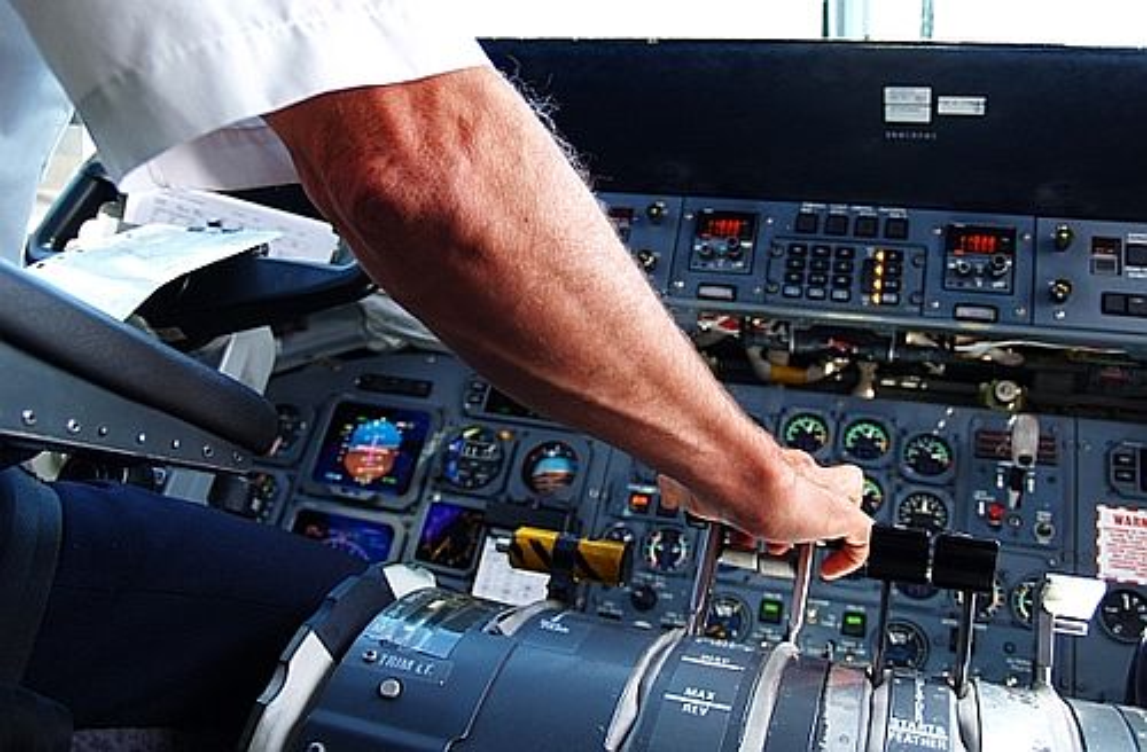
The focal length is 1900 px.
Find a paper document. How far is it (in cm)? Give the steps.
Location: (138, 262)
Endpoints: (33, 273), (276, 235)
Span in pixels = √((276 - 33)² + (273 - 235)²) = 246 px
Physical span ≈ 17.2 cm
Distance from the camera = focal length · physical span / span in pixels = 1900 · 17.2 / 246 = 132.8 cm
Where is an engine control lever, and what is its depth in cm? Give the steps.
Location: (969, 583)
Endpoints: (962, 695), (964, 535)
Span in pixels = √((964 - 962)² + (695 - 535)²) = 160 px
Physical span ≈ 10.1 cm
Distance from the camera = focal length · physical span / span in pixels = 1900 · 10.1 / 160 = 119.9 cm
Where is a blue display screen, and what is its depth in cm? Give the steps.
Location: (372, 448)
Endpoints: (315, 464), (427, 432)
Span in pixels = √((427 - 315)² + (464 - 432)²) = 116 px
Physical span ≈ 14.0 cm
Distance from the camera = focal length · physical span / span in pixels = 1900 · 14.0 / 116 = 229.3 cm
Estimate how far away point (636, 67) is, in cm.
193.7
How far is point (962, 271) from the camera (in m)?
2.051
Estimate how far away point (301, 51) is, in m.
0.868
